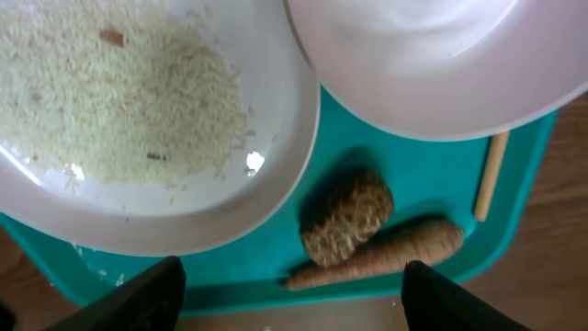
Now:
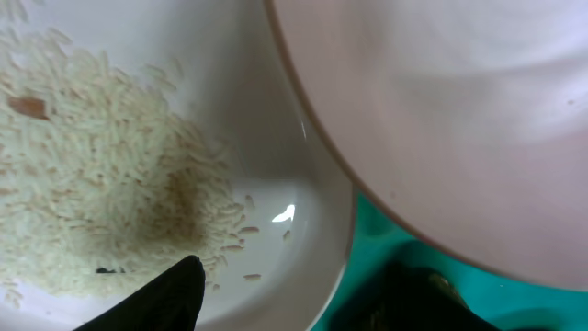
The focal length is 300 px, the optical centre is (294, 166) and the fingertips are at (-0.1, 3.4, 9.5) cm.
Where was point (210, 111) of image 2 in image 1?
[229, 45]
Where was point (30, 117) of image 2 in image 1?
[111, 44]
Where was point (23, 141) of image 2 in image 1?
[105, 60]
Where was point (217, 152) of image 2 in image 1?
[232, 77]
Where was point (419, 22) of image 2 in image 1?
out of view
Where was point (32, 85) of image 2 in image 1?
[113, 23]
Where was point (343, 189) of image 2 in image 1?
[311, 92]
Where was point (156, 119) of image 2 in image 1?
[194, 50]
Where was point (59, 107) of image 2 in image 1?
[131, 38]
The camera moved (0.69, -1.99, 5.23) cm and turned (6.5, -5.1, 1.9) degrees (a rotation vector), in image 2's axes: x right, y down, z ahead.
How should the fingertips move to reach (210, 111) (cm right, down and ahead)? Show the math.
Same point in image 1: (229, 45)
Lens distortion: small
With the camera's turn undone = (229, 45) rotated by (-6.5, 5.1, -1.9) degrees = (255, 86)
Parallax in x = 255 - 210 = 45 px
Pixels from centre = 255 - 294 = -39 px
Depth = (focal length × move right - pixels from centre × move ahead) / parallax = (300 × 0.69 - (-39) × 5.23) / 45 = (207 - (-203.97)) / 45 = 410.97 / 45 = 9.1 cm
Right of the camera = (x - centre x) × depth / focal length = (210 - 294) × 9.1 / 300 = -2.5 cm
Down from the camera = (y - centre y) × depth / focal length = (111 - 166) × 9.1 / 300 = -1.7 cm
Offset = (right, down, depth) - fingertips = (-2.5, -1.7, 9.1) - (-0.1, 3.4, 9.5) = (-2.4, -5.1, -0.4) cm
Between the fingers? no
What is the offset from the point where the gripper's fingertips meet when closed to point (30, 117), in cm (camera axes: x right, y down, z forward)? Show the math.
Same point in image 1: (111, 44)
Lens distortion: small
With the camera's turn undone = (111, 44) rotated by (-6.5, 5.1, -1.9) degrees = (149, 92)
Parallax in x = 149 - 30 = 119 px
Pixels from centre = 149 - 294 = -145 px
Depth = (focal length × move right - pixels from centre × move ahead) / parallax = (300 × 0.69 - (-145) × 5.23) / 119 = (207 - (-758.35)) / 119 = 965.35 / 119 = 8.1 cm
Right of the camera ≈ -7.3 cm
Down from the camera ≈ -1.3 cm
Offset = (right, down, depth) - fingertips = (-7.3, -1.3, 8.1) - (-0.1, 3.4, 9.5) = (-7.2, -4.7, -1.4) cm
Between the fingers? no
